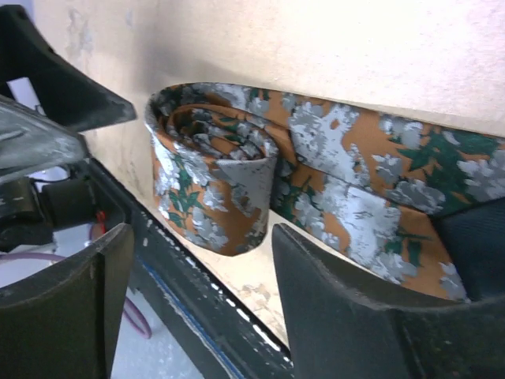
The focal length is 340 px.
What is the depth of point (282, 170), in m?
0.197
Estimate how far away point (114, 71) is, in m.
0.359
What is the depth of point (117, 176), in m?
0.417
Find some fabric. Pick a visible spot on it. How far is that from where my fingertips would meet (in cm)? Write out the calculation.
Where the fingertips would meet: pixel (202, 230), depth: about 15.0 cm
Fabric: pixel (356, 170), depth: about 16.2 cm
Forward = object depth - fingertip depth = 16.2 - 15.0 = 1.2 cm
Right of the fingertips: about 7.3 cm
Down from the fingertips: about -2.7 cm
Distance = sqrt(forward^2 + right^2 + down^2) = sqrt(1.2^2 + 7.3^2 + (-2.7)^2) = 7.9 cm
